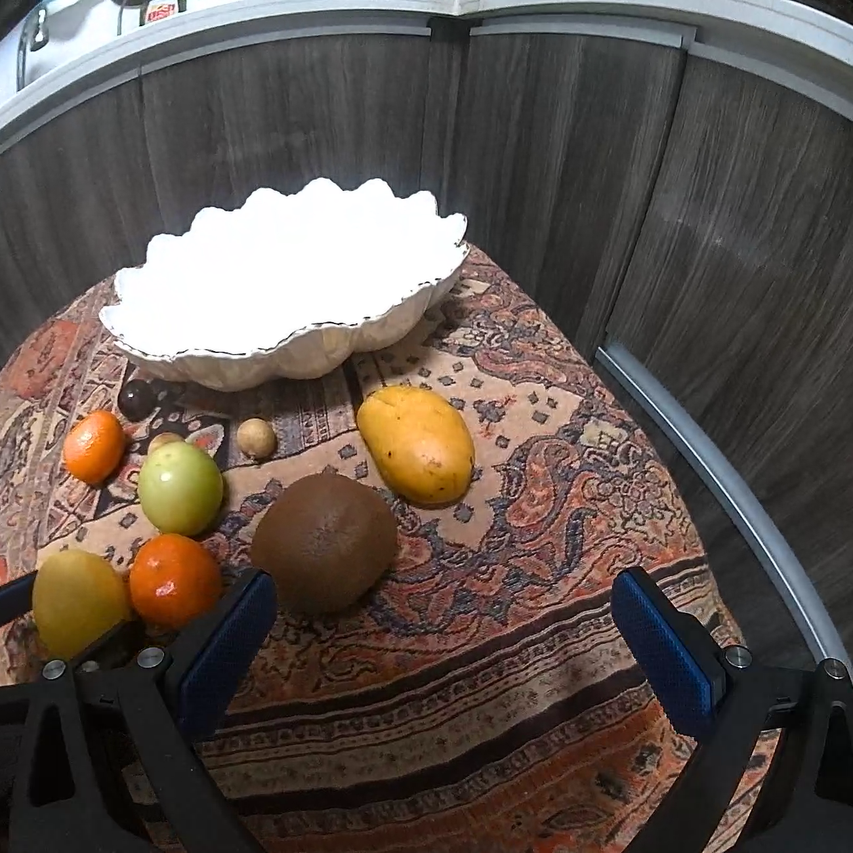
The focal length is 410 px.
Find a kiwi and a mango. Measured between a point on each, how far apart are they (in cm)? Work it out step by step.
Kiwi: pixel (326, 540), depth ≈ 14.3 cm
Mango: pixel (421, 445), depth ≈ 18.6 cm
Gap across the image ≈ 4.9 cm
Depth gap = 18.6 - 14.3 = 4.3 cm
Distance = sqrt(gap across the image^2 + depth gap^2) = sqrt(4.9^2 + 4.3^2) = 6.5 cm
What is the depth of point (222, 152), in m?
0.369
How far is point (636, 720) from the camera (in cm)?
13.4
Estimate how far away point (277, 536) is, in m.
0.147
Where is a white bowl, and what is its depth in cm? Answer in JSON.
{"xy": [279, 285], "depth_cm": 31.3}
